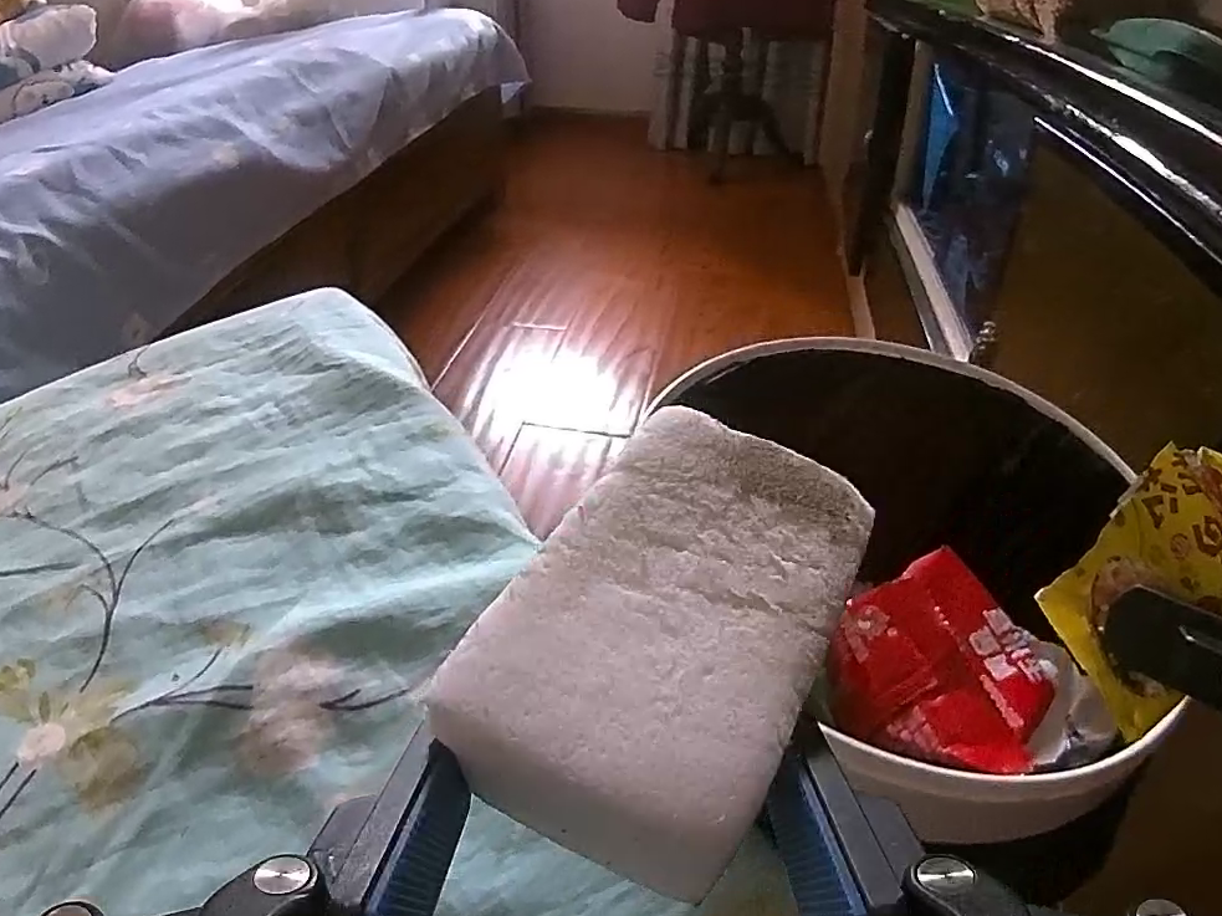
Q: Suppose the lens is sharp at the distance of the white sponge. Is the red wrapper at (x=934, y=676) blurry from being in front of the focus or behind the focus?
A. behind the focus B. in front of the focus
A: A. behind the focus
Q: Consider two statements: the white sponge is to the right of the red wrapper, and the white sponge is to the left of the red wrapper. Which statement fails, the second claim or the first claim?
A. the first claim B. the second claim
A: A. the first claim
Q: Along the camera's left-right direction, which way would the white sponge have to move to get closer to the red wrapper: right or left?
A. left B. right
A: B. right
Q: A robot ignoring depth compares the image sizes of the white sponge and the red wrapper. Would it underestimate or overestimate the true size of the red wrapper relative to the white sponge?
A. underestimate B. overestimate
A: A. underestimate
